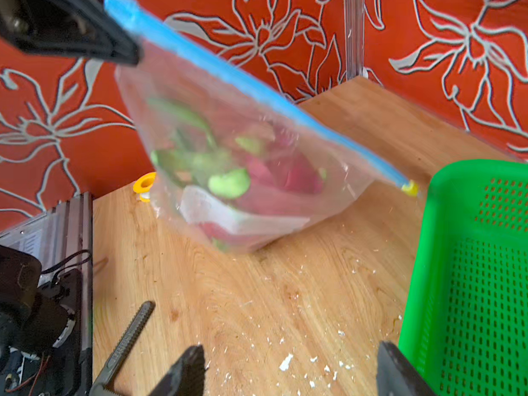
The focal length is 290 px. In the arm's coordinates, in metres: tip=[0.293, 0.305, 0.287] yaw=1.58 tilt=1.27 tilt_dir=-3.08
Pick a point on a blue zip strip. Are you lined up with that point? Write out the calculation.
Blue zip strip: at (131, 15)
Where the gripper would land if lowered straight down: below the image
Gap right in the image ≈ -0.095 m
Gap up in the image ≈ 0.173 m
Image right, in the arm's axes = (cos(yaw), sin(yaw)) = (cos(1.58), sin(1.58)) = (-0.009, 1.000)
Image up, in the arm's axes = (-sin(yaw), cos(yaw)) = (-1.000, -0.009)
Move = gap right × image right + gap up × image up = -0.095 × (-0.009, 1.000) + 0.173 × (-1.000, -0.009) = (-0.172, -0.097) m
Goal = tip + move = (0.293, 0.305) + (-0.172, -0.097) = (0.121, 0.208) m
Distance to move = √((-0.172)² + (-0.097)²) = 0.197 m
Lined up (within 0.02 m)? 0.197 ≥ 0.02, so no
